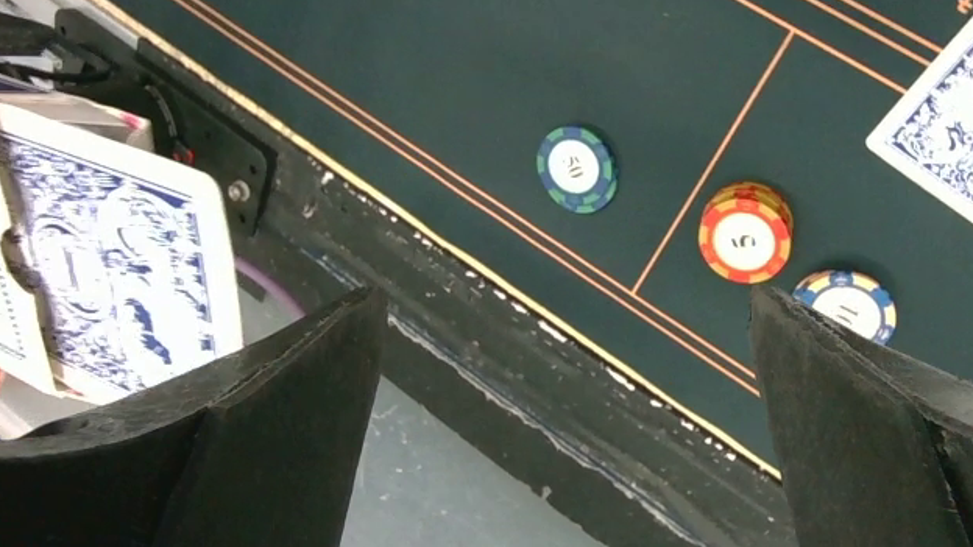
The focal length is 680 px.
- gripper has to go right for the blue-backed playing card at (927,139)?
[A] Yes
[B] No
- [A]
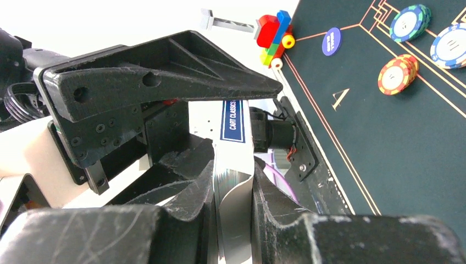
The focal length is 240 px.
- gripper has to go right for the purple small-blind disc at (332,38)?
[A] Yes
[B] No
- [A]
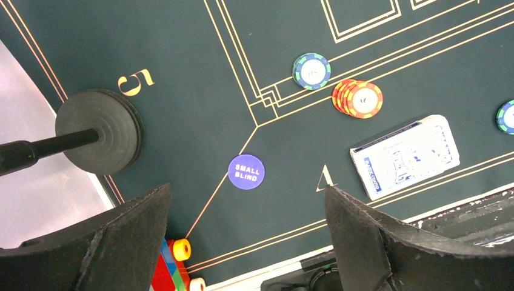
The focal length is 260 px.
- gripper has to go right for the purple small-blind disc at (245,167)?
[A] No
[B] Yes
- [A]
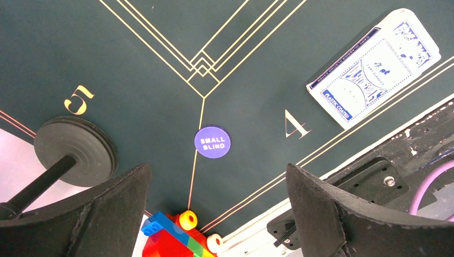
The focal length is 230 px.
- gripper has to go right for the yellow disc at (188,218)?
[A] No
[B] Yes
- [A]
